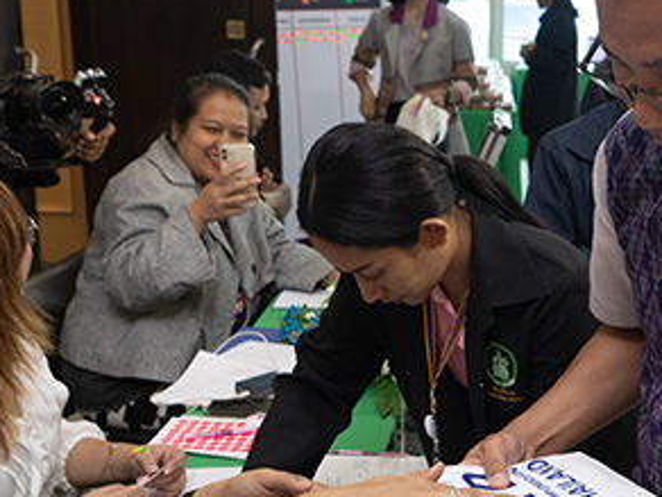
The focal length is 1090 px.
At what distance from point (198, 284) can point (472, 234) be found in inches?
52.9

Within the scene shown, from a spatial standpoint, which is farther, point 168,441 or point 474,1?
point 474,1

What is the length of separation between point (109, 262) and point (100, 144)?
0.53 meters

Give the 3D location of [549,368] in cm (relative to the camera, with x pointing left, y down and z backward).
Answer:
(-32, 17, -155)

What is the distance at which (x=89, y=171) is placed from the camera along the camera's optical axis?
259 inches

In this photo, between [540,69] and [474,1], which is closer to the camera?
[540,69]

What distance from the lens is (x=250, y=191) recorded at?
2.90 meters

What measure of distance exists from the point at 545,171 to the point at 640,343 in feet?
3.82

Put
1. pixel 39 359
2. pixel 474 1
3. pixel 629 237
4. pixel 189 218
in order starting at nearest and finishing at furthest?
pixel 629 237, pixel 39 359, pixel 189 218, pixel 474 1

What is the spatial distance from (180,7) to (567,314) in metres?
5.10

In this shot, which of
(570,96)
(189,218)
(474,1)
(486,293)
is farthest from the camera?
(474,1)

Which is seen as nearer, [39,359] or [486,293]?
[486,293]

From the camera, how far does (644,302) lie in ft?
3.76

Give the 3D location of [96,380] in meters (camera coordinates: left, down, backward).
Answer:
(0.58, 0.33, -2.89)

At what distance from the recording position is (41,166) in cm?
309

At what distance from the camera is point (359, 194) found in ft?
5.04

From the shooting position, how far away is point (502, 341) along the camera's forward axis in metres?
1.56

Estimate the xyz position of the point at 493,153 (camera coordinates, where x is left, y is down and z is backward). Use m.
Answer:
(-0.78, -0.46, -5.22)

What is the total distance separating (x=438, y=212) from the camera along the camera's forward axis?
1555mm

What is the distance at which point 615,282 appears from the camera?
1.23 metres

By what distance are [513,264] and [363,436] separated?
0.68 meters

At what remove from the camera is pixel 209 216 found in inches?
113

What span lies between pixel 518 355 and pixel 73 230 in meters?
5.54
